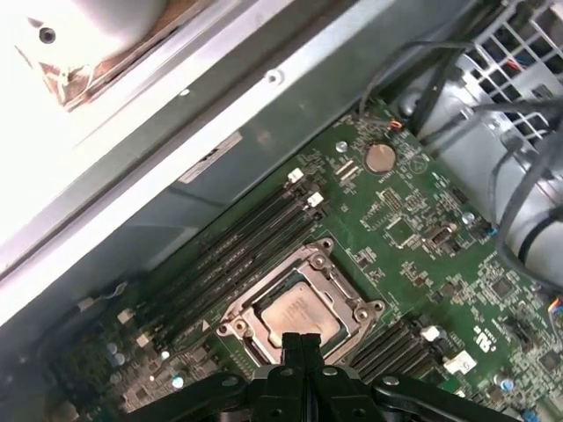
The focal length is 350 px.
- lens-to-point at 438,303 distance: 24.0 centimetres
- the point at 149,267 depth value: 24.3 centimetres
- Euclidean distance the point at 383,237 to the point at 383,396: 15.0 centimetres
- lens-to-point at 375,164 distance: 23.9 centimetres
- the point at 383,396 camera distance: 10.4 centimetres
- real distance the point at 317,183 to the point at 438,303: 11.8 centimetres
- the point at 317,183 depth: 24.6 centimetres
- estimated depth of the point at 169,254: 24.6 centimetres
